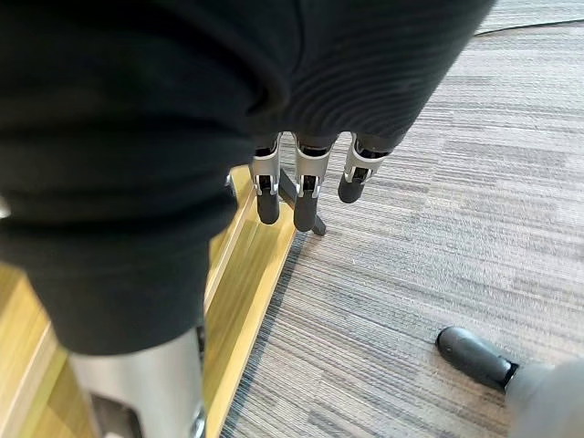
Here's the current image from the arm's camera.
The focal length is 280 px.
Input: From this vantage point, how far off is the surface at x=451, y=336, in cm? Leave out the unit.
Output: 48.7
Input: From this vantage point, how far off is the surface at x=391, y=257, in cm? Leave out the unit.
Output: 58.0
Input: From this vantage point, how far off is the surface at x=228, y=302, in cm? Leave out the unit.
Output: 55.4
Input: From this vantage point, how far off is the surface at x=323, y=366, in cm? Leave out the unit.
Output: 56.9
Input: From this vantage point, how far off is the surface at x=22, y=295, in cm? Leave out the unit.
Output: 27.3
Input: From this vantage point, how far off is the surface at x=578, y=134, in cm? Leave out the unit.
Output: 51.3
